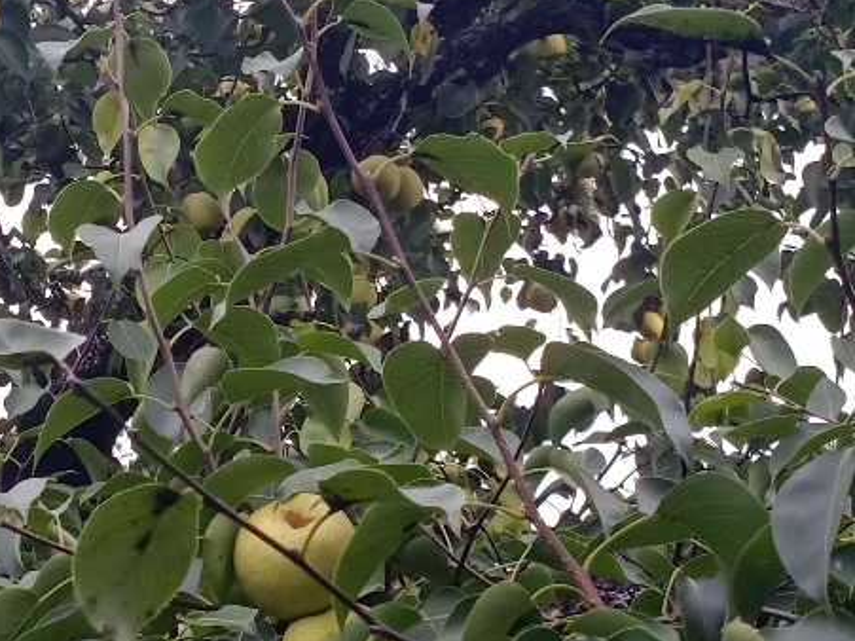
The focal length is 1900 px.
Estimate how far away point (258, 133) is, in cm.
111.4
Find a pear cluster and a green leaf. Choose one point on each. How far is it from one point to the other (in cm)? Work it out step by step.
Pear cluster: at (304, 615), depth ~ 109.2 cm
Green leaf: at (135, 558), depth ~ 91.9 cm
Offset across the image ~ 10.2 cm
Depth offset = 109.2 - 91.9 = 17.3 cm
Distance = sqrt(offset across the image**2 + depth offset**2) = sqrt(10.2**2 + 17.3**2) = 20.1 cm
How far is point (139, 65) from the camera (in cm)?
136.2
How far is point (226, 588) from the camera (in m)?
1.112
